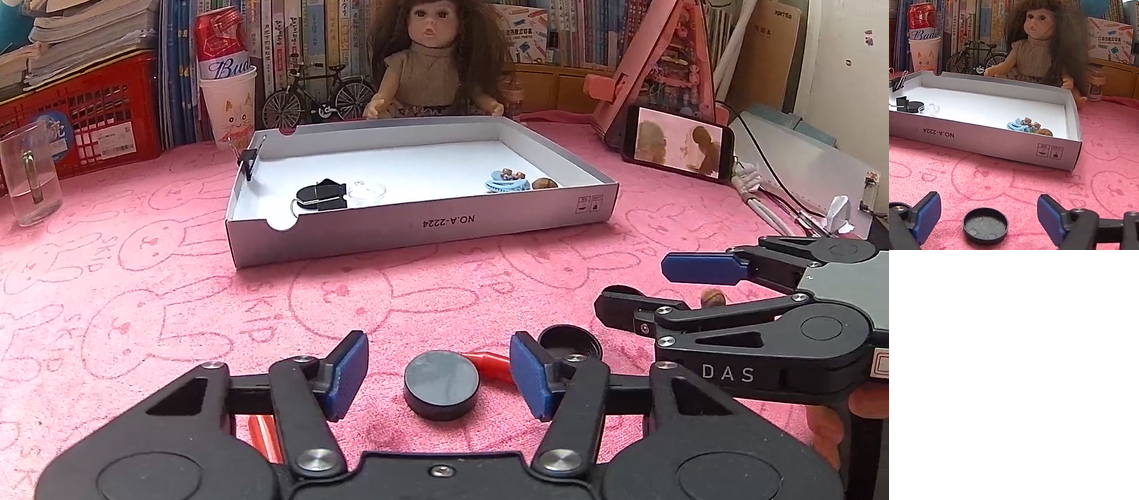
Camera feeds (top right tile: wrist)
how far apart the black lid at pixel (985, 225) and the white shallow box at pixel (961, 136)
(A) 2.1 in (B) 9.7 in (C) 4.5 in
C
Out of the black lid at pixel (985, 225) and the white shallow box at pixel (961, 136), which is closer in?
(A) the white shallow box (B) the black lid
B
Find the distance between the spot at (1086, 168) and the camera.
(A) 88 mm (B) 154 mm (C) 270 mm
C
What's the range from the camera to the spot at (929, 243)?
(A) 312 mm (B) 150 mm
B
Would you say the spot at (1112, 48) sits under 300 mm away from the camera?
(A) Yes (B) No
B
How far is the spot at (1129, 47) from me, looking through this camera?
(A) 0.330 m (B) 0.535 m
B
